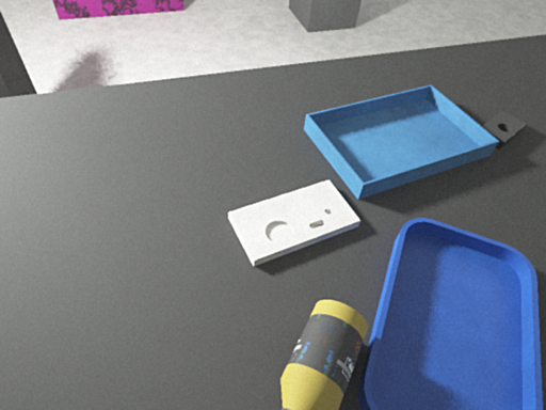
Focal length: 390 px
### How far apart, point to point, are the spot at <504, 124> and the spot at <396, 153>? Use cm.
approx. 19.1cm

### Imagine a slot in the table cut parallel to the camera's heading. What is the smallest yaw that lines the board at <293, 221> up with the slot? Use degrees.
approx. 59 deg

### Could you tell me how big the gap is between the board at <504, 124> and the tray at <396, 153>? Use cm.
approx. 1.2cm

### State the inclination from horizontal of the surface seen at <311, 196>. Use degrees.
approx. 0 deg

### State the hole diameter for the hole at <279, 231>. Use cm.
approx. 3.3cm

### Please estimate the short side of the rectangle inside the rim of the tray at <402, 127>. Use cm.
approx. 14.4cm

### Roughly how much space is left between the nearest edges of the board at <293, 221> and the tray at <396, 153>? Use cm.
approx. 2.4cm

